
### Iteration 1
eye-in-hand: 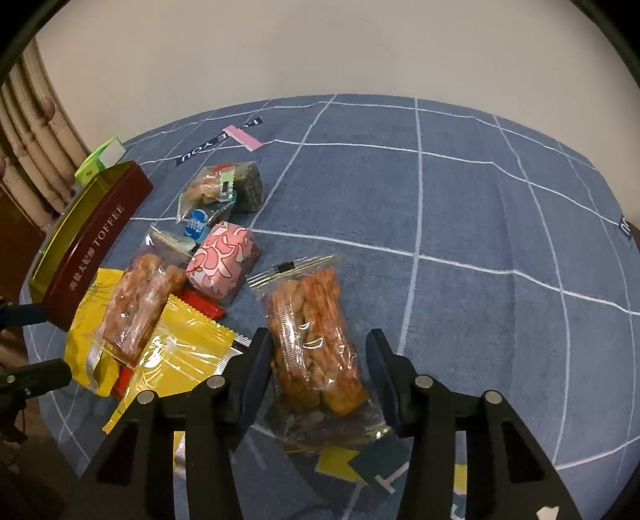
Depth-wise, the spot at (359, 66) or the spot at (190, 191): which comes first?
spot at (190, 191)
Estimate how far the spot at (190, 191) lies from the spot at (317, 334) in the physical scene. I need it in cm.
15.1
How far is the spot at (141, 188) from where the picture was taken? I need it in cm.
25.1

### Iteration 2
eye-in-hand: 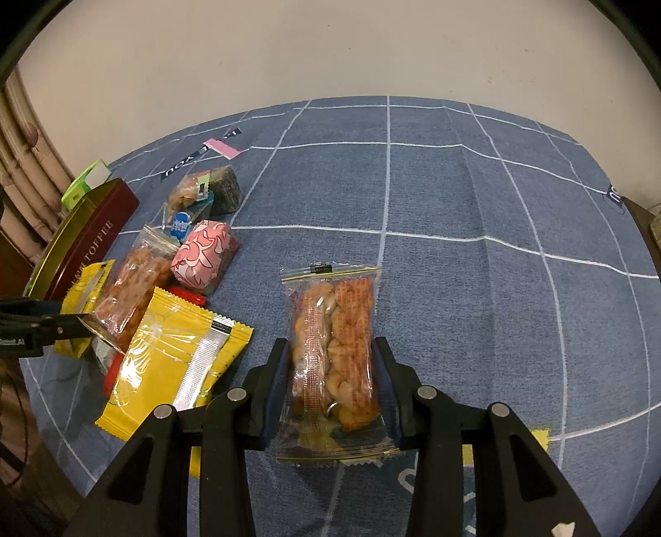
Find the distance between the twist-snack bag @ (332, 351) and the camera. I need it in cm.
10.7
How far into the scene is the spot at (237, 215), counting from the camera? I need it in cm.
20.5
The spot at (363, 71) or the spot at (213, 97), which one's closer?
spot at (363, 71)
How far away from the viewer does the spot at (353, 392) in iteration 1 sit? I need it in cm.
9.6
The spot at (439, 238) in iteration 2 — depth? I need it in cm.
15.8
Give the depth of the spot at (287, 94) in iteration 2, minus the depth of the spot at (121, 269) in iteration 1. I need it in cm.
14.7
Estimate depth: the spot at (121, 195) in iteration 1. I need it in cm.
22.2
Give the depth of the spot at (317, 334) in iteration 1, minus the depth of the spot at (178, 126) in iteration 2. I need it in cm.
-30.2
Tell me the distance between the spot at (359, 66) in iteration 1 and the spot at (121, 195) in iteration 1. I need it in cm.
37.7
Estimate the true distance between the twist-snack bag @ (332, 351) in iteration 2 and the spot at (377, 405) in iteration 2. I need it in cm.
3.1
